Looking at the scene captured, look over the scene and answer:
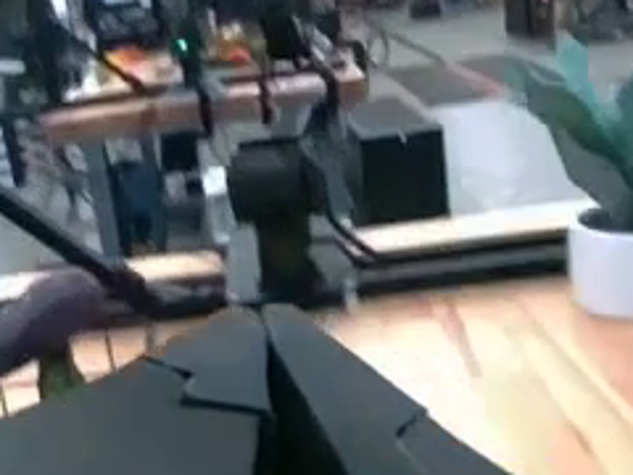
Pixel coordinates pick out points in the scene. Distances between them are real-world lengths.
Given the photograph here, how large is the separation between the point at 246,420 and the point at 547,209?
975 mm

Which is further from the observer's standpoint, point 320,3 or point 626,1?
point 626,1

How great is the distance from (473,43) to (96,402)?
5476 millimetres

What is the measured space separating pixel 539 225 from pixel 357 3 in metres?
0.332

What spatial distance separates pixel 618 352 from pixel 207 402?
0.669 m

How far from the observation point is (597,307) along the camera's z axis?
758 mm

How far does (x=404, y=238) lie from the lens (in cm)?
96.0

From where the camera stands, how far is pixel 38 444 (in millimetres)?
65

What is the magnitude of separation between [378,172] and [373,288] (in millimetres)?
1796

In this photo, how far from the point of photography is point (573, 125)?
0.708 meters

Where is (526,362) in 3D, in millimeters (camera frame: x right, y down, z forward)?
(157, 96, 698)

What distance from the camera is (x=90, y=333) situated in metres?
0.823

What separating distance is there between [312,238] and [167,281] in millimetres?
163

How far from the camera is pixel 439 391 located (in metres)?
0.665

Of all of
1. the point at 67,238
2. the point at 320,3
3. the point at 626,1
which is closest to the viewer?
the point at 320,3

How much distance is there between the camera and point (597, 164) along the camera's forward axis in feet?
2.357

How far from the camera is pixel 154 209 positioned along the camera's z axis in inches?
138.31

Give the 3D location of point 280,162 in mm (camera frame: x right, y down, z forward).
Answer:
(-37, -72, 811)

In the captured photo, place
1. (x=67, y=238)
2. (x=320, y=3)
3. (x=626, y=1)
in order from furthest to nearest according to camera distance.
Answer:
1. (x=626, y=1)
2. (x=67, y=238)
3. (x=320, y=3)

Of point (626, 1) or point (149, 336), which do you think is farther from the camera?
point (626, 1)

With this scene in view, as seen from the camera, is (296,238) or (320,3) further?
(296,238)

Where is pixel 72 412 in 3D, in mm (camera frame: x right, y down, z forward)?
(-22, 16, 73)

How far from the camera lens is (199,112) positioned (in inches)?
81.97
